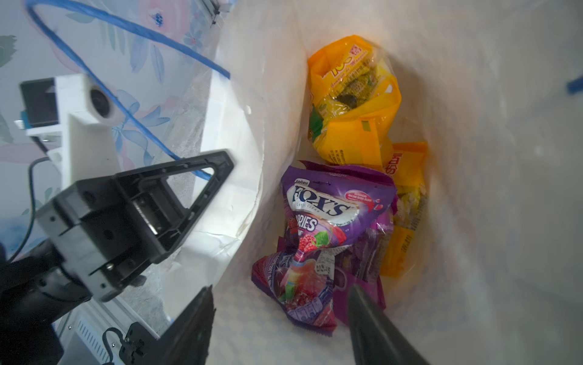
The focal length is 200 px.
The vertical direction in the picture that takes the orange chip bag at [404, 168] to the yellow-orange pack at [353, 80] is up.
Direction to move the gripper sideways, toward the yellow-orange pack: right.
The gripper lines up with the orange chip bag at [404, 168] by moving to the right.
